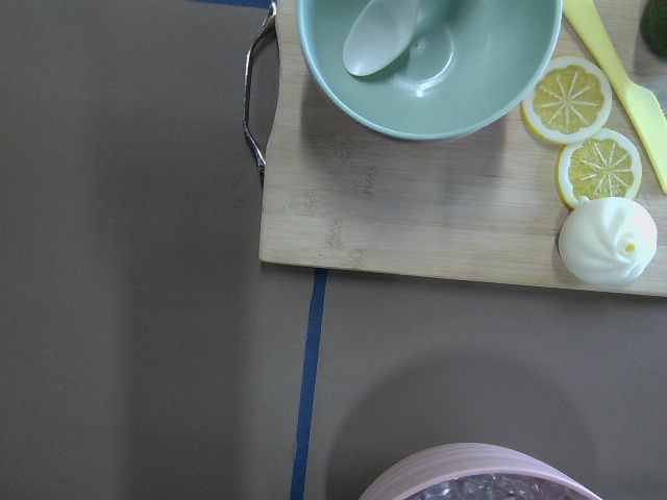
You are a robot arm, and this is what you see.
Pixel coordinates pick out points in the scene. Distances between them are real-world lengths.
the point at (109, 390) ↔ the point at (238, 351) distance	9.7 cm
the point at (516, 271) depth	33.4 cm
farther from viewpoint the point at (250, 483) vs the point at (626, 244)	The point at (250, 483)
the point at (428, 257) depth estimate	33.3 cm
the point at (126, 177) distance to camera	33.6 cm
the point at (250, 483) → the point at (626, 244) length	30.5 cm
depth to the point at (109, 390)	34.8 cm
